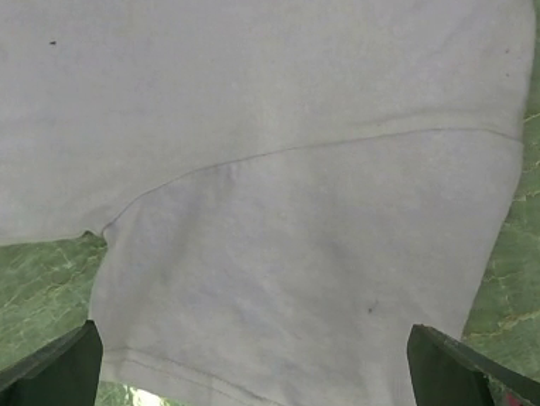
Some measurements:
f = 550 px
1. Exercise: find the lateral displacement from the fingertips to the cloth at (277, 108). Give it in cm. Leave out the unit. Positive means right.
1.3
2. Along the tool's pointing axis, how far past the tip is the cloth at (277, 108)? Give it in cm. Leave out the unit.
17.7
